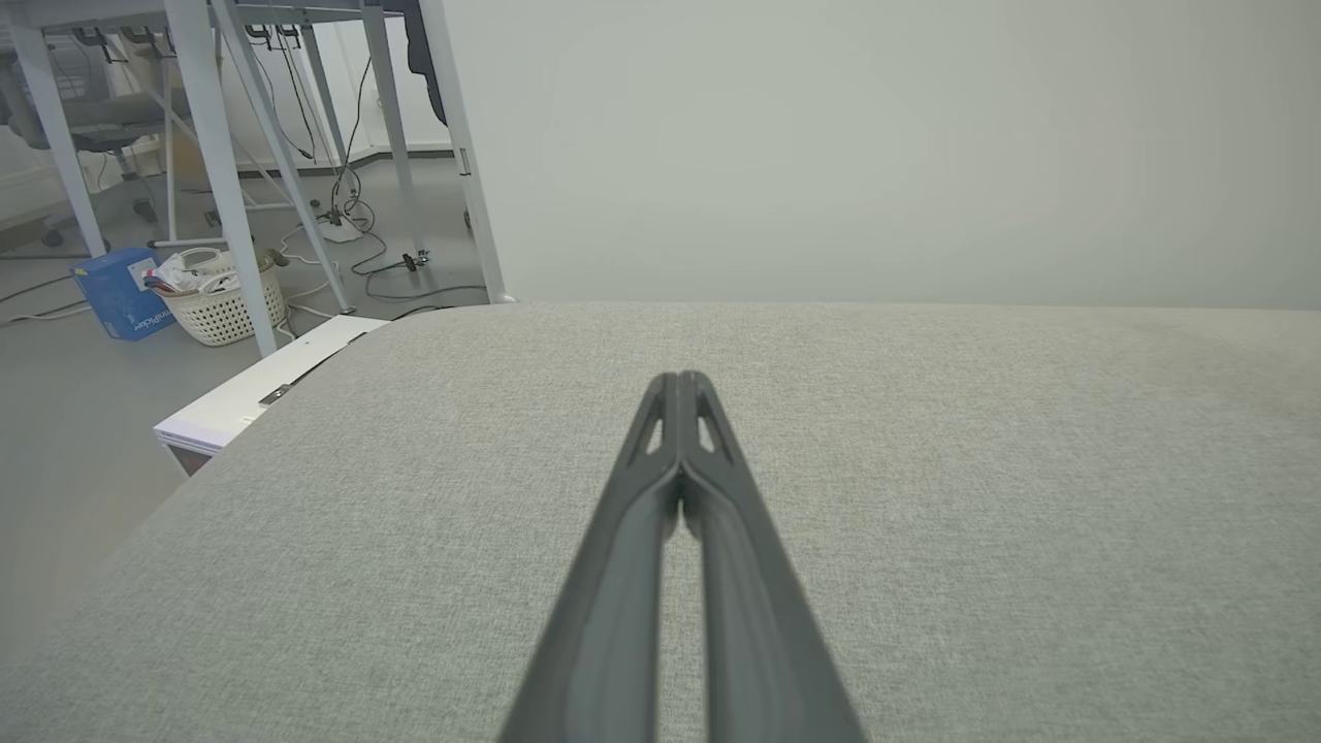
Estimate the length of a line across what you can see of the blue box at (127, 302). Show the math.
True size ≈ 22.7 cm
Edges: (109, 253), (140, 337)
Size in pixels = √((140 - 109)² + (337 - 253)²) = 90 px
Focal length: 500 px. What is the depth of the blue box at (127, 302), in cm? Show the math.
Depth = focal length · true size / size in pixels = 500 · 22.7 / 90 = 126.1 cm
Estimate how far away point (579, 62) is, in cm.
57.8
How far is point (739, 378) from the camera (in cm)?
34.7
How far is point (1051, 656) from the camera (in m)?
0.189
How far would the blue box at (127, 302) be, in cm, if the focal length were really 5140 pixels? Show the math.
Depth = focal length · true size / size in pixels = 5140 · 22.7 / 90 = 1296.4 cm
